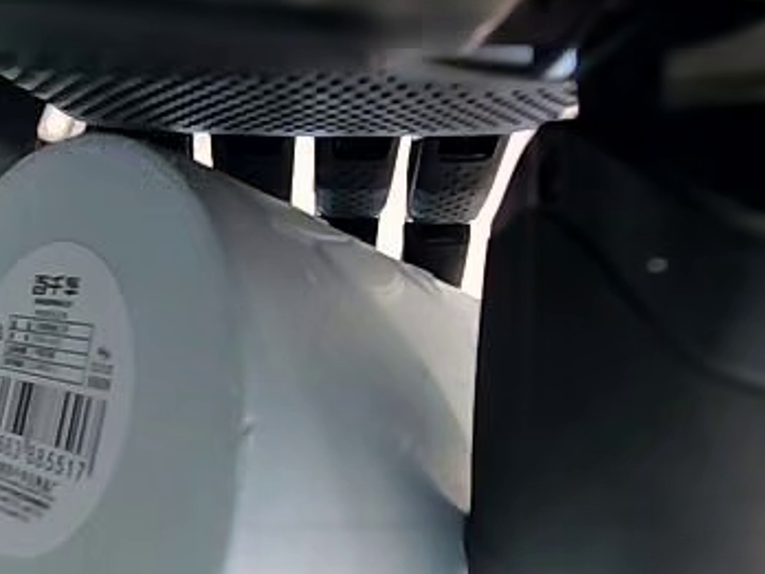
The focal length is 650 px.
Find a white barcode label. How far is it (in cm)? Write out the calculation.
Position in the image: (49, 372)
Opposite edges: (37, 552), (55, 244)
Apparent span = √((55 - 37)² + (552 - 244)²) = 309 px
Actual span ≈ 3.3 cm
Distance = focal length × actual span / apparent span = 650 × 3.3 / 309 = 6.9 cm
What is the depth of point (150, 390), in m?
0.057
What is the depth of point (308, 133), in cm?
8.5
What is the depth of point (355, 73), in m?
0.063
